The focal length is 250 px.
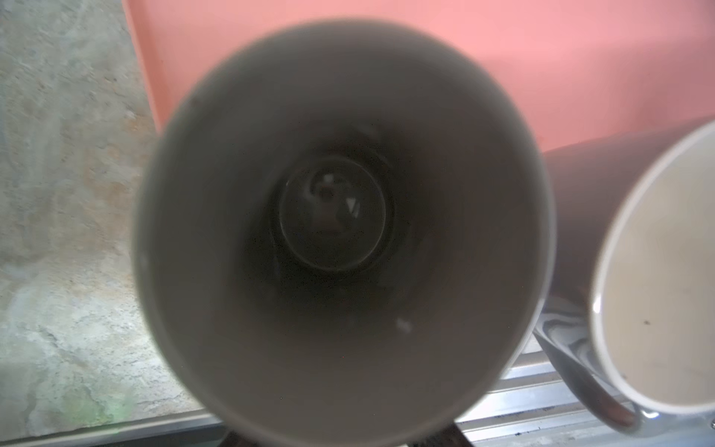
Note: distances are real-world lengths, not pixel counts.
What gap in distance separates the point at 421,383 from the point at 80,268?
206mm

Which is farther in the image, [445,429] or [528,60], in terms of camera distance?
[528,60]

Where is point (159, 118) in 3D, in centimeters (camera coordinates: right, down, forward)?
(-10.5, -6.4, 14.2)

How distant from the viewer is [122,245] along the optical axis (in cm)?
15.5

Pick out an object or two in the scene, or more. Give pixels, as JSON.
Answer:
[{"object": "grey-handled cup", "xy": [658, 289]}, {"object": "dark grey cup", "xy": [339, 231]}]

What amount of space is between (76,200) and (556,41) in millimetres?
306

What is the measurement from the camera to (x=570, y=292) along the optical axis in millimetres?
75

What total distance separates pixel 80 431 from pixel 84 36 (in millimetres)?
235

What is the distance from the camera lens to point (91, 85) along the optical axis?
5.49 inches

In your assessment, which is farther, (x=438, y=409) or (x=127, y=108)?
(x=127, y=108)

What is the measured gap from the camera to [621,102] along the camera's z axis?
0.546 ft

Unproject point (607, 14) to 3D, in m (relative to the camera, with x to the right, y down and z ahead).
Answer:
(0.163, -0.130, 0.156)

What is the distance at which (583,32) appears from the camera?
0.16 metres

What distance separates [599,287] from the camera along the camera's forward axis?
0.07m

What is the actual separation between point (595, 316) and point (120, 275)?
0.23m

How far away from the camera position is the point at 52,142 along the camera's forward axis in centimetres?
14.2

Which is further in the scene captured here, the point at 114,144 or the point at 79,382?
the point at 79,382

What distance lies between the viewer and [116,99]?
14.2 centimetres
